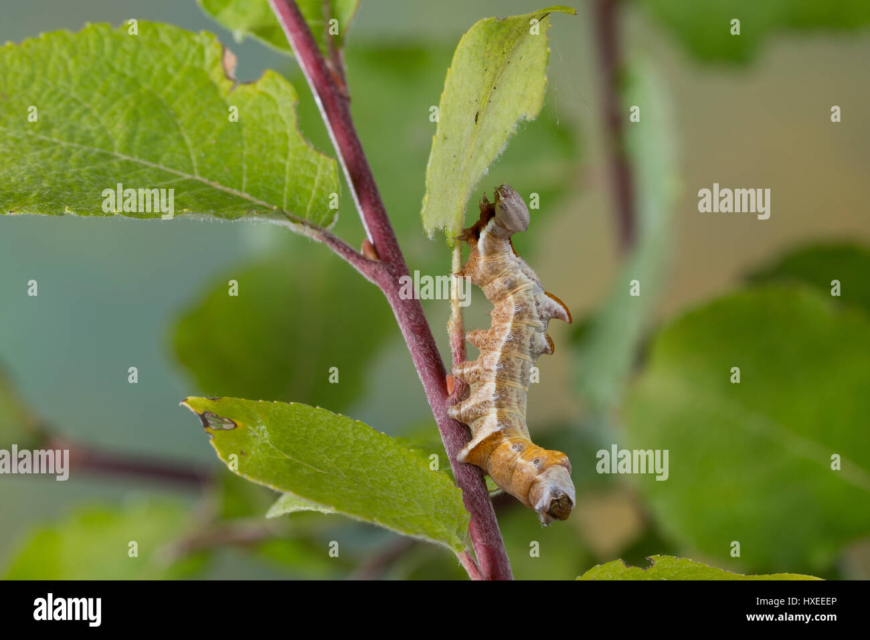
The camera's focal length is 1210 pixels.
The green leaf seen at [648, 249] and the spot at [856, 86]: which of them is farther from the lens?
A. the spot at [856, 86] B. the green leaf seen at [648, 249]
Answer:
A
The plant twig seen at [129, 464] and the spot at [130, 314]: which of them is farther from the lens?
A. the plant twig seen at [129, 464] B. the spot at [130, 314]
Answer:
B
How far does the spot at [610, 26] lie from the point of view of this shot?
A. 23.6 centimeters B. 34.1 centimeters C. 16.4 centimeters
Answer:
C
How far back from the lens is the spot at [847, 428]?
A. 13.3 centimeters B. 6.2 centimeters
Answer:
A
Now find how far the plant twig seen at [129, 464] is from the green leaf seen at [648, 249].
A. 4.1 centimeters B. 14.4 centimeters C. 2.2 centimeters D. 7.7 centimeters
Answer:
D
